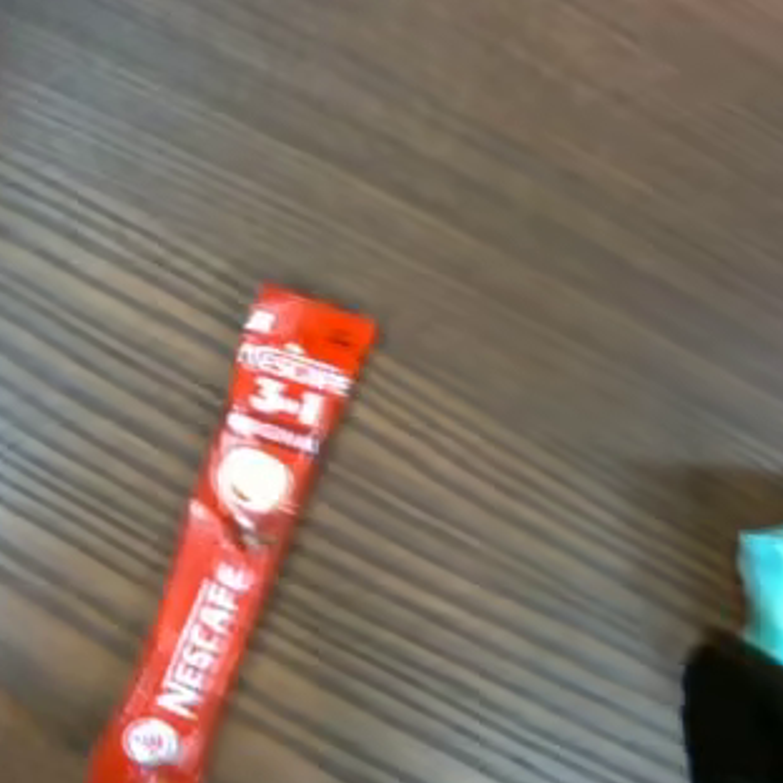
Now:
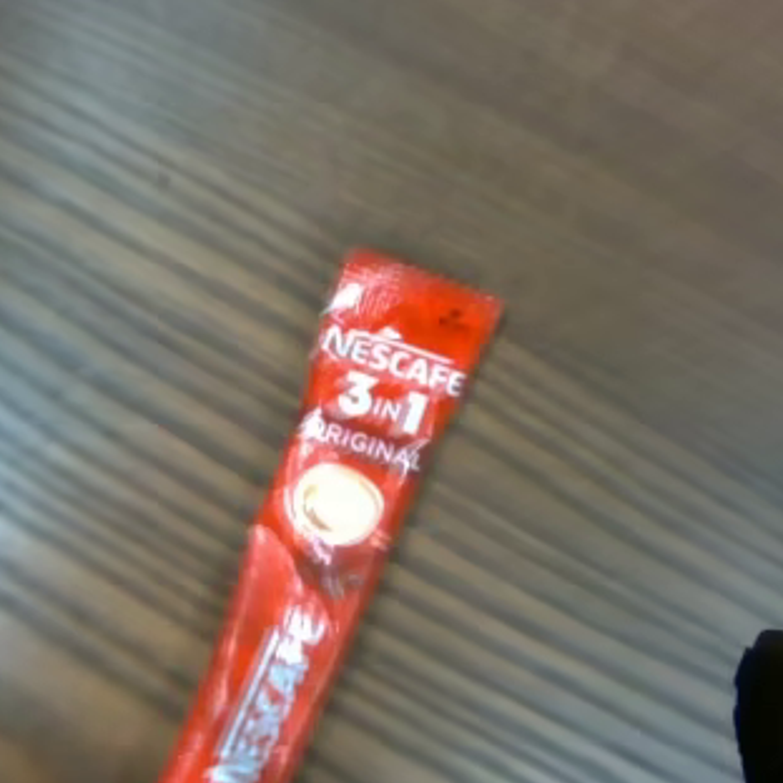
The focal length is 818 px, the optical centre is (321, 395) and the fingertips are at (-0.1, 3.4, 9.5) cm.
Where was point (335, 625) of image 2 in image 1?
[256, 577]
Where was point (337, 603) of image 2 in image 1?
[257, 560]
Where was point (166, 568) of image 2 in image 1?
[122, 536]
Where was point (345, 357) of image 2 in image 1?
[256, 367]
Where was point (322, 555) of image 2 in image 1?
[244, 521]
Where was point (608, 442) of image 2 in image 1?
[461, 430]
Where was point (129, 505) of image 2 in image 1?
[91, 486]
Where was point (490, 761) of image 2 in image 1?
[382, 685]
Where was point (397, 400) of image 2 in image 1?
[297, 399]
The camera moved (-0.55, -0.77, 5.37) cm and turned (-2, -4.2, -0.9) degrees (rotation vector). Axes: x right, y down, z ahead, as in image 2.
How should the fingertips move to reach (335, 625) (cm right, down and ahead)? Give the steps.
Same point in image 1: (256, 577)
Lens distortion: small
Without the rotation = (256, 577) rotated by (2, 4.2, 0.9) degrees = (314, 546)
Disparity in y = 546 - 625 = -79 px
Pixels from centre = 546 - 395 = 151 px
Depth = (focal length * move down - pixels from centre * move ahead) / disparity = (818 * (-0.77) - 151 * 5.37) / (-79) = (-629.86 - 810.87) / (-79) = -1440.73 / (-79) = 18.2 cm
Right of the camera = (x - centre x) * depth / focal length = (335 - 321) * 18.2 / 818 = 0.3 cm
Down from the camera = (y - centre y) * depth / focal length = (625 - 395) * 18.2 / 818 = 5.1 cm
Offset = (right, down, depth) - fingertips = (0.3, 5.1, 18.2) - (-0.1, 3.4, 9.5) = (0.4, 1.7, 8.7) cm
Between the fingers? no
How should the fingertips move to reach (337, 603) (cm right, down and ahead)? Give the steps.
Same point in image 1: (257, 560)
Lens distortion: small
Without the rotation = (257, 560) rotated by (2, 4.2, 0.9) degrees = (315, 529)
Disparity in y = 529 - 603 = -74 px
Pixels from centre = 529 - 395 = 134 px
Depth = (focal length * move down - pixels from centre * move ahead) / disparity = (818 * (-0.77) - 134 * 5.37) / (-74) = (-629.86 - 719.58) / (-74) = -1349.44 / (-74) = 18.2 cm
Right of the camera = (x - centre x) * depth / focal length = (337 - 321) * 18.2 / 818 = 0.4 cm
Down from the camera = (y - centre y) * depth / focal length = (603 - 395) * 18.2 / 818 = 4.6 cm
Offset = (right, down, depth) - fingertips = (0.4, 4.6, 18.2) - (-0.1, 3.4, 9.5) = (0.5, 1.2, 8.7) cm
Between the fingers? no
